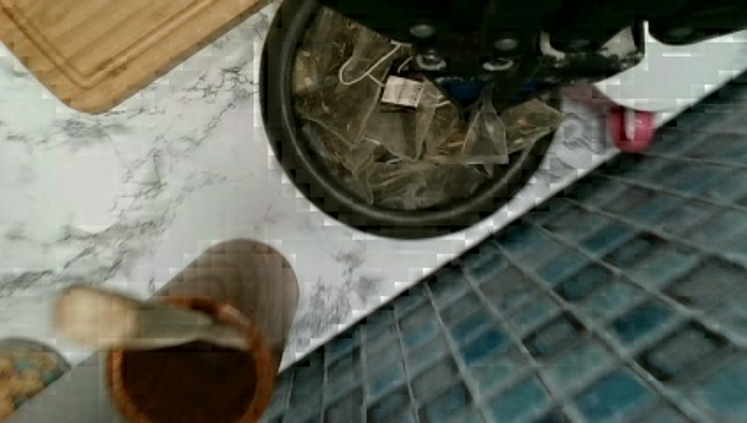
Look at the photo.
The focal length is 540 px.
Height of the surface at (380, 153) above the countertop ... 141 mm
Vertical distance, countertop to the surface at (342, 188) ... 138 mm
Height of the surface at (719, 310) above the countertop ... 213 mm
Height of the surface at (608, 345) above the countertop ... 191 mm
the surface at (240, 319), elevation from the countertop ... 145 mm
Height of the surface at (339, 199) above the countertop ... 141 mm
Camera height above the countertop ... 422 mm
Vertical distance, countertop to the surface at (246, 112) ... 0 mm
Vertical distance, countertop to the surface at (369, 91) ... 147 mm
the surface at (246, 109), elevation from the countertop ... 0 mm
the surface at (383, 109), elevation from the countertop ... 147 mm
